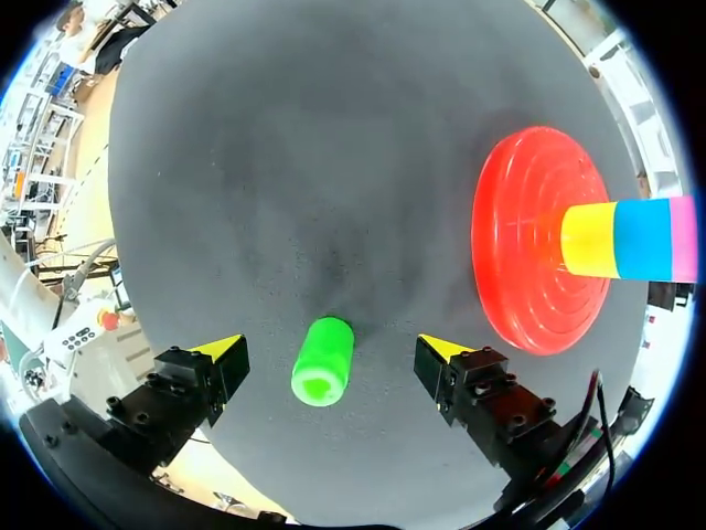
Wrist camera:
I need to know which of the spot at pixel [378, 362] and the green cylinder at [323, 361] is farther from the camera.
The spot at pixel [378, 362].
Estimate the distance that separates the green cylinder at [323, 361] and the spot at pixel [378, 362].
5.7cm.
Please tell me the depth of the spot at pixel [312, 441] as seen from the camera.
13.7cm.
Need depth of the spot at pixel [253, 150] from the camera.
13.0cm.
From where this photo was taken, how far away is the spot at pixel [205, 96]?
13.2cm.
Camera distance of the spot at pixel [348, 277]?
12.9cm.
